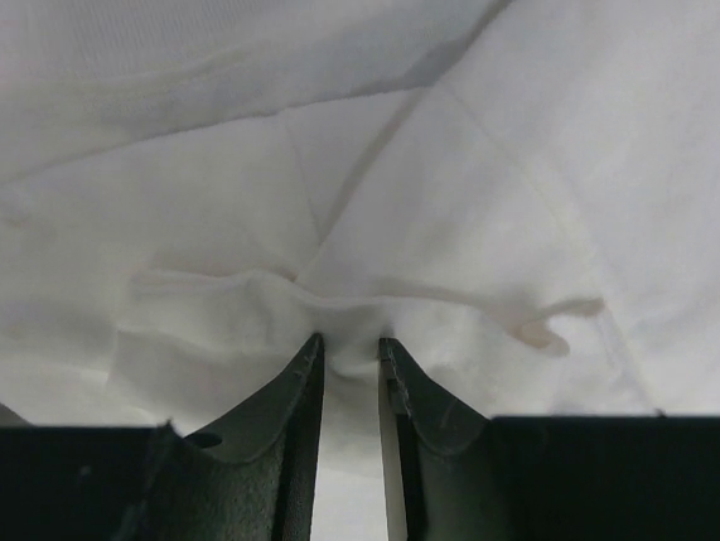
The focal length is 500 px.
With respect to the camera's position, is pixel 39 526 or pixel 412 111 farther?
pixel 412 111

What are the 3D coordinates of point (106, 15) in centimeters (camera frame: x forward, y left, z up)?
(10.3, 5.2, 5.3)

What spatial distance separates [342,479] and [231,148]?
0.124 m

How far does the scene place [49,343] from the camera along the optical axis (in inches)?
5.22

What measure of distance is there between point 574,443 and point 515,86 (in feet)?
0.390

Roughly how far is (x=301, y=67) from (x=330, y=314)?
0.218ft

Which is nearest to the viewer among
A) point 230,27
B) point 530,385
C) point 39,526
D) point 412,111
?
point 39,526

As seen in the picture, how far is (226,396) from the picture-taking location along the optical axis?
149 mm

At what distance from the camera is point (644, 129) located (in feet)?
0.479

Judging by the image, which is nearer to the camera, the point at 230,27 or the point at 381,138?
the point at 230,27

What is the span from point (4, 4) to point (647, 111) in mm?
160

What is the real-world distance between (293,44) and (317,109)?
0.015 meters

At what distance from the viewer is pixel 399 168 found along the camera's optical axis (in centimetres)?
13.4

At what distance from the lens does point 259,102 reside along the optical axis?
118 mm

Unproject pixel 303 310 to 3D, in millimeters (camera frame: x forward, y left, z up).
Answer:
(142, 16, -12)

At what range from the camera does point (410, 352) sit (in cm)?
15.4

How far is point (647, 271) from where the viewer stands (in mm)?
164

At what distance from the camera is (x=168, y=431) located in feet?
0.113

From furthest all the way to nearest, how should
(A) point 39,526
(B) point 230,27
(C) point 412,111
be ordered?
(C) point 412,111 > (B) point 230,27 > (A) point 39,526

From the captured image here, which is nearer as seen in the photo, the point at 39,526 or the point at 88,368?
the point at 39,526

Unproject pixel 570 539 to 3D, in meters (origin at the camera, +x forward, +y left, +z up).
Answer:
(0.029, -0.013, -0.016)

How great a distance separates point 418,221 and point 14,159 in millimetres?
97

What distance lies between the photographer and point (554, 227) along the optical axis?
148 millimetres
